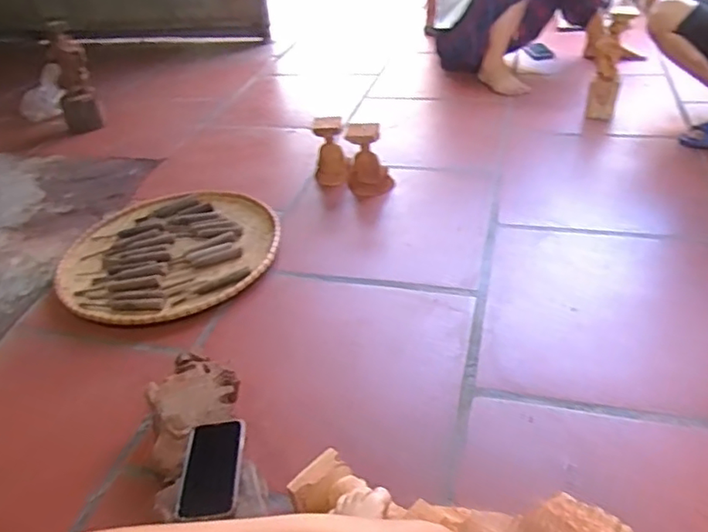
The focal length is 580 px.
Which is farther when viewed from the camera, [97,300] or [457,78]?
[457,78]

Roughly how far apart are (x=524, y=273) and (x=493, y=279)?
2.59 inches

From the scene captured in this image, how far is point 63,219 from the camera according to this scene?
1498 mm

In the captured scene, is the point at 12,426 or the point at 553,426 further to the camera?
the point at 12,426

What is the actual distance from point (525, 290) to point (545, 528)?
58.7cm

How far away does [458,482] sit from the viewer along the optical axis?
0.86m

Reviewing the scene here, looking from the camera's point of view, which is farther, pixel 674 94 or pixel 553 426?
pixel 674 94

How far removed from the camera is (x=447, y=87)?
2.05 m

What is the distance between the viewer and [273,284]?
1223 millimetres

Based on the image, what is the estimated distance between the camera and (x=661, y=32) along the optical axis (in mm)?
1446

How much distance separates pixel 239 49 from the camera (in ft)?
8.37

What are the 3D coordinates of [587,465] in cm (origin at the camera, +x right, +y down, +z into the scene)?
(34.3, 29.3, 84.5)

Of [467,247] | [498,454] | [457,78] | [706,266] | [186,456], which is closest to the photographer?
[186,456]

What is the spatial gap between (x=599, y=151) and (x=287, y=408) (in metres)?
1.19

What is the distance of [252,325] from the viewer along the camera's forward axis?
115.2 cm

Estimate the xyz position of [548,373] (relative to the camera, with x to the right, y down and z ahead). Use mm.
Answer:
(330, 182, 980)

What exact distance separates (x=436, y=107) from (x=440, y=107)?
0.01 m

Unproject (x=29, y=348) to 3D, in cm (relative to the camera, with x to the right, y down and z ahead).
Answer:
(-60.4, 15.3, 107.4)

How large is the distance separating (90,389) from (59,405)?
0.06 m

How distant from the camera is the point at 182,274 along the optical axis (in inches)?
50.20

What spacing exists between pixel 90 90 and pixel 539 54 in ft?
5.34

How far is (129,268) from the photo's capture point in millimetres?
1306

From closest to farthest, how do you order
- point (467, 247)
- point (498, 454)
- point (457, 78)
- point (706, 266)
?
point (498, 454)
point (706, 266)
point (467, 247)
point (457, 78)
